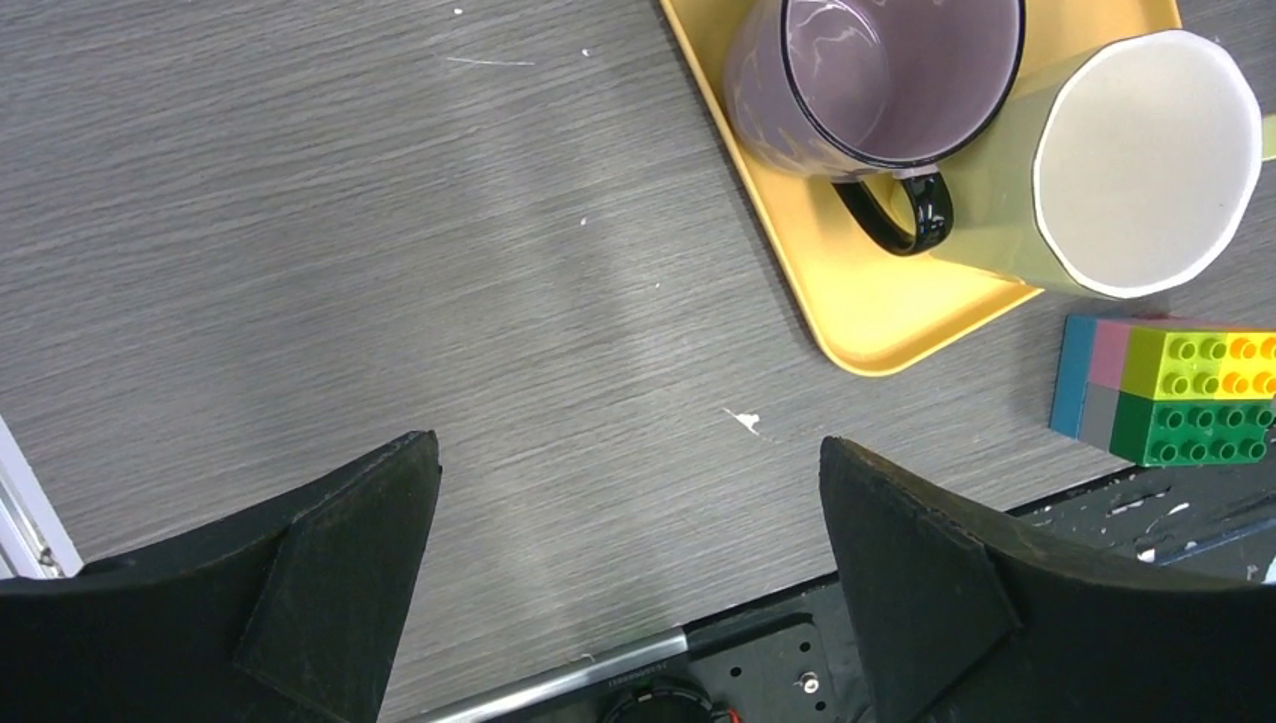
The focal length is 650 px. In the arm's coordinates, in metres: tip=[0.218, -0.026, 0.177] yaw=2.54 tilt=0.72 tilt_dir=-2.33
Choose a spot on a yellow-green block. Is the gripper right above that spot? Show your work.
Yellow-green block: at (1171, 357)
Where the gripper would land: (586, 345)
Error right in the image ≈ 0.260 m
Error up in the image ≈ -0.003 m
Image right, in the arm's axes = (cos(yaw), sin(yaw)) = (cos(2.54), sin(2.54)) = (-0.824, 0.566)
Image up, in the arm's axes = (-sin(yaw), cos(yaw)) = (-0.566, -0.824)
Move = error right * image right + error up * image up = 0.260 * (-0.824, 0.566) + (-0.003) * (-0.566, -0.824) = (-0.213, 0.150) m
Target = tip + move = (0.218, -0.026) + (-0.213, 0.150) = (0.005, 0.124) m
Distance to move = sqrt((-0.213)^2 + 0.150^2) = 0.261 m
Lined up (within 0.02 m)? 0.261 >= 0.02, so no
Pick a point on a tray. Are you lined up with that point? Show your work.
Tray: at (879, 324)
Where the gripper would land: (586, 345)
Error right in the image ≈ 0.147 m
Error up in the image ≈ 0.009 m
Image right, in the arm's axes = (cos(yaw), sin(yaw)) = (cos(2.54), sin(2.54)) = (-0.824, 0.566)
Image up, in the arm's axes = (-sin(yaw), cos(yaw)) = (-0.566, -0.824)
Move = error right * image right + error up * image up = 0.147 * (-0.824, 0.566) + 0.009 * (-0.566, -0.824) = (-0.126, 0.076) m
Target = tip + move = (0.218, -0.026) + (-0.126, 0.076) = (0.092, 0.050) m
Distance to move = sqrt((-0.126)^2 + 0.076^2) = 0.147 m
Lined up (within 0.02 m)? 0.147 >= 0.02, so no
